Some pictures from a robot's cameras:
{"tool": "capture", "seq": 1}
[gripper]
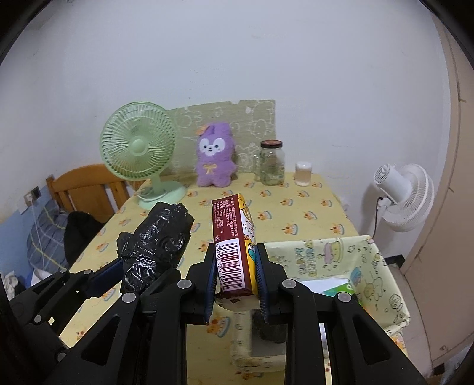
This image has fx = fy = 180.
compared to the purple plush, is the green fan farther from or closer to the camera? closer
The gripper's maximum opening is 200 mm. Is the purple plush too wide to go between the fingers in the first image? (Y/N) N
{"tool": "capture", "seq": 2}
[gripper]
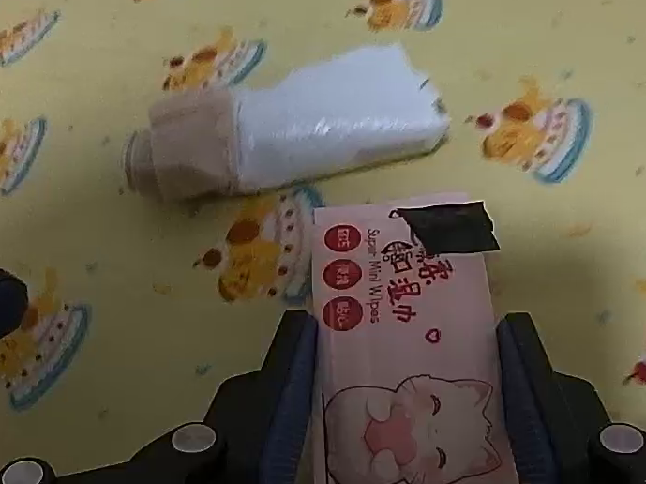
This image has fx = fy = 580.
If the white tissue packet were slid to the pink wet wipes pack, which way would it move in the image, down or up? down
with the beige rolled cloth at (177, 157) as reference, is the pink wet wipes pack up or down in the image down
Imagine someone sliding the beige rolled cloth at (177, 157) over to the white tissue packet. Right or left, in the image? right
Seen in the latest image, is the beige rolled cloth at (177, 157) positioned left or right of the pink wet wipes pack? left
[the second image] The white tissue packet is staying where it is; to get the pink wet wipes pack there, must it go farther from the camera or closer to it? farther
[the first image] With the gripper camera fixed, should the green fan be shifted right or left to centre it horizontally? right
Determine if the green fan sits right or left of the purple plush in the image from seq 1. left
